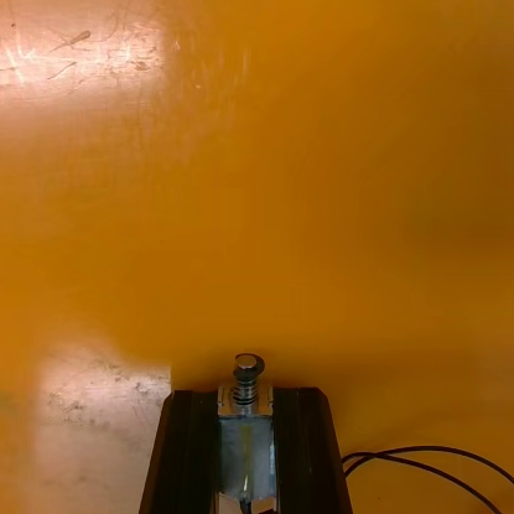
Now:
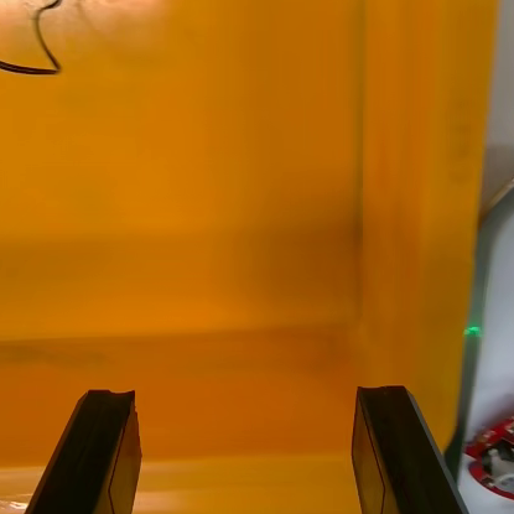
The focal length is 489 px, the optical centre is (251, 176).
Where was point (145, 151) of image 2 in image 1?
out of view
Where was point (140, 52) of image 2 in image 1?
out of view
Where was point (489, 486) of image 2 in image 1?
out of view
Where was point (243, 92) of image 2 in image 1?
out of view
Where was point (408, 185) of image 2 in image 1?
out of view
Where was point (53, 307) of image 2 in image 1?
out of view
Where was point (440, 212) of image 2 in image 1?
out of view
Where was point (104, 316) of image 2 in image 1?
out of view
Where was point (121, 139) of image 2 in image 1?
out of view
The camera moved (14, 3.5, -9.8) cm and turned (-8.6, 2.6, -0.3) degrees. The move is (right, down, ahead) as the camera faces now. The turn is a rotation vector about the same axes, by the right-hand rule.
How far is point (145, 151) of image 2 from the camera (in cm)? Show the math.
Match in image 1: out of view, so can't triangulate
Depth ≈ 20.1 cm
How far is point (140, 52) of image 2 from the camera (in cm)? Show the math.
Match in image 1: out of view, so can't triangulate
Depth ≈ 18.6 cm
